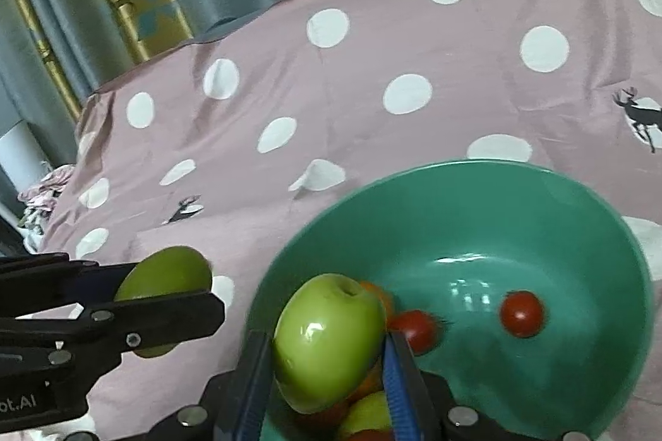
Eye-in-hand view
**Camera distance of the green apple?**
That's 10.7 cm.

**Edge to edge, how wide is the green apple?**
3.2 cm wide.

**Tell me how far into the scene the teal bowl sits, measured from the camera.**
18.4 cm from the camera.

